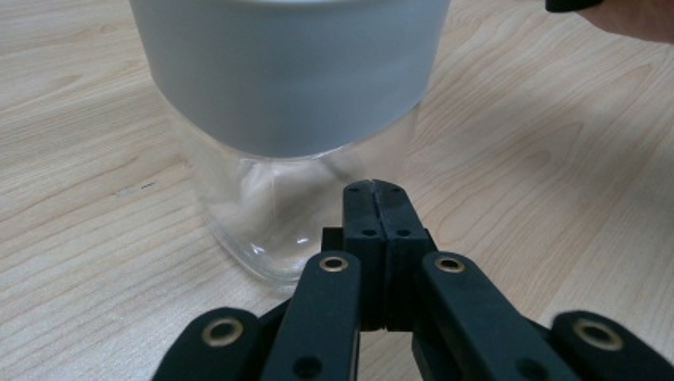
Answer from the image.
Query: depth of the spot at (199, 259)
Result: 0.137 m
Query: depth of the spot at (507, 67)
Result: 0.269 m
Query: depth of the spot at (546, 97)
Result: 0.243 m
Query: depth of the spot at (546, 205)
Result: 0.172 m
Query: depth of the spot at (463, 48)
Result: 0.285 m
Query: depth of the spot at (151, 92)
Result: 0.208 m
